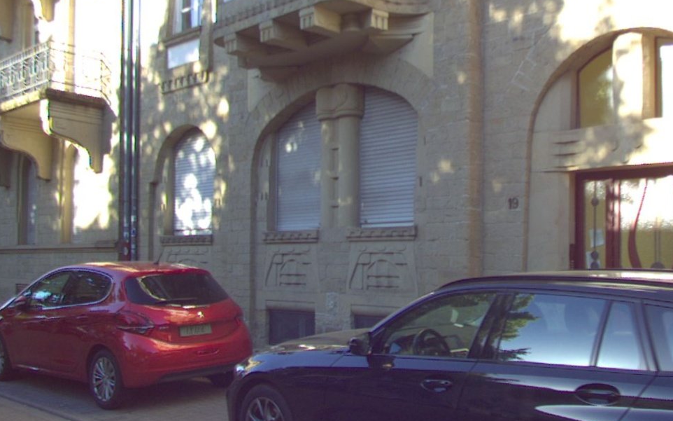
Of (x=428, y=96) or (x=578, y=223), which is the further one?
(x=428, y=96)

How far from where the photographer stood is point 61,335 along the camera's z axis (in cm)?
774

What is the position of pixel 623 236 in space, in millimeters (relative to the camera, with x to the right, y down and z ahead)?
(3169, 272, 7523)

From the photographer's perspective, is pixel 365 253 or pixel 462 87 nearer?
pixel 462 87

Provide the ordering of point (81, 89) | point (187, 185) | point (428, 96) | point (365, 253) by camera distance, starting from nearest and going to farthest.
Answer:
point (428, 96), point (365, 253), point (187, 185), point (81, 89)

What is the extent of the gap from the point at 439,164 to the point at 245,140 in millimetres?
3795

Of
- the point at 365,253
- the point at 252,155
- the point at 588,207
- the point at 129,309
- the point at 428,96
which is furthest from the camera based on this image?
the point at 252,155

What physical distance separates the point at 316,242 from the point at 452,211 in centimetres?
244

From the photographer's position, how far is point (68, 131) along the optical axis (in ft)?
45.6

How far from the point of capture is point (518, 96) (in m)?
8.03

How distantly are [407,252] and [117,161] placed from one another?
7282 mm

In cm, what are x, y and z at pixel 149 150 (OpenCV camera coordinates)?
(-355, -109, 1364)

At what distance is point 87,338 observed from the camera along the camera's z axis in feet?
24.0

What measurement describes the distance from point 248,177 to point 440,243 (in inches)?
150

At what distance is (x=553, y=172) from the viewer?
7.83 m

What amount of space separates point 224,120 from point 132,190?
9.89 feet

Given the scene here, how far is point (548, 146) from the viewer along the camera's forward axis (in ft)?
25.8

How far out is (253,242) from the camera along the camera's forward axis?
35.7 ft

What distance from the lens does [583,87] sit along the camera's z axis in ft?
26.4

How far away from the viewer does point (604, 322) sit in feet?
11.7

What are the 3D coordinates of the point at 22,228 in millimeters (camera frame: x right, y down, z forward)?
(-7479, 433, 17146)

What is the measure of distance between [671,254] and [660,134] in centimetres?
124

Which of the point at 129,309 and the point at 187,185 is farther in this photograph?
the point at 187,185
